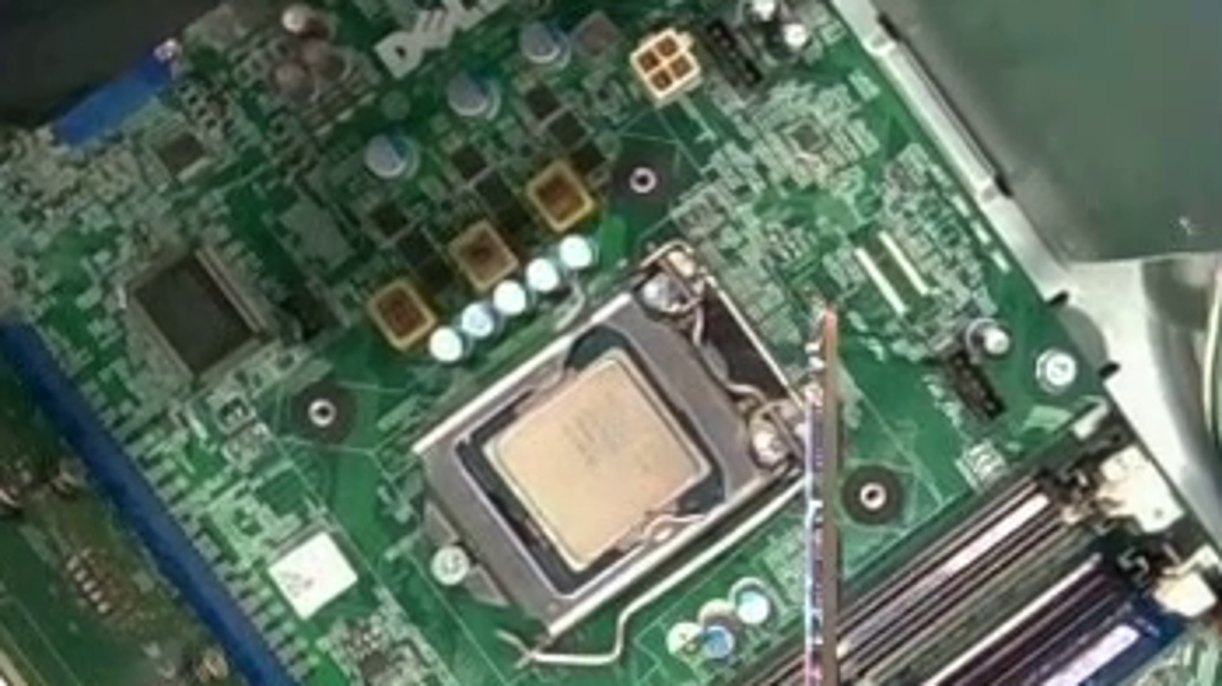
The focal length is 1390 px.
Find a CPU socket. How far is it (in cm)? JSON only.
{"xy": [596, 477], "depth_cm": 26.1}
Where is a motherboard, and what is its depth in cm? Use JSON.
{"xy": [225, 505], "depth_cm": 26.3}
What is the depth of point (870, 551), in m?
0.270
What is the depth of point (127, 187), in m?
0.260
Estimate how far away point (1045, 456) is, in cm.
27.0
